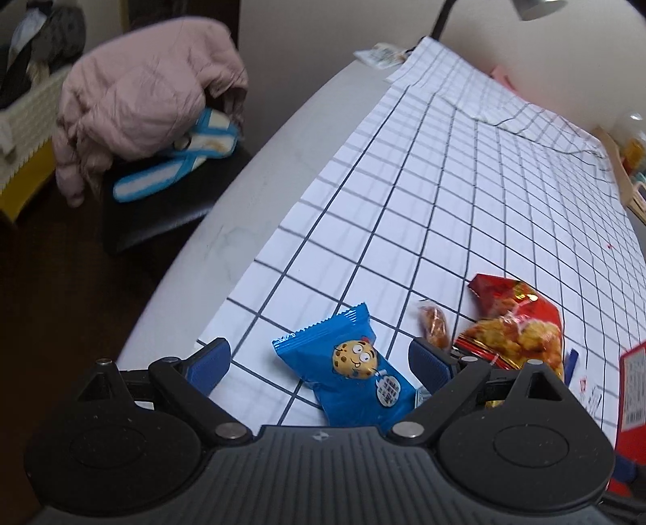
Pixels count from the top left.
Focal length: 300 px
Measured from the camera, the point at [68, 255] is 94.3 cm away.
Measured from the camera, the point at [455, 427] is 5.5 cm away.
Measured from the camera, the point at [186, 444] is 5.1 cm away.
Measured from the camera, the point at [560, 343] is 16.0 cm away.
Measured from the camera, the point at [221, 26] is 60.4 cm away.
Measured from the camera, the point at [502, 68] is 63.3 cm away.
